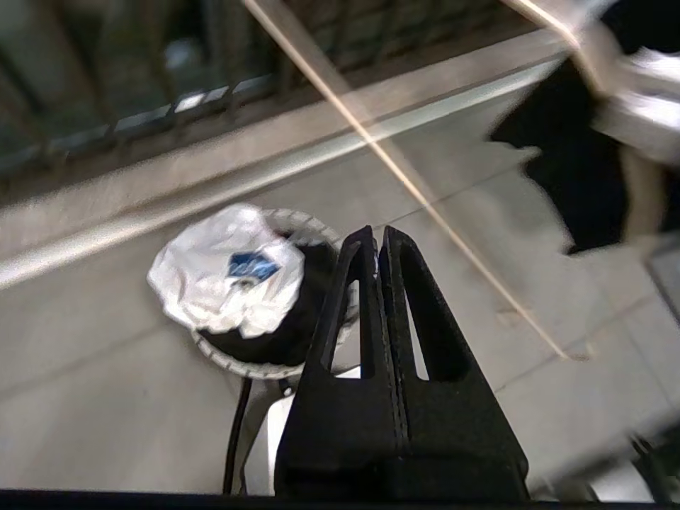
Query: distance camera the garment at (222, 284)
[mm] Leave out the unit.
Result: 855
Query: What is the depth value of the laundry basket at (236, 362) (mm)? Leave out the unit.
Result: 972
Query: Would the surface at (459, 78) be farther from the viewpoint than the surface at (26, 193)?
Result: yes
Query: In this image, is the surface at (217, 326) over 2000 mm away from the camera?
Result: no
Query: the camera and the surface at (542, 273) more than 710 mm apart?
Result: yes
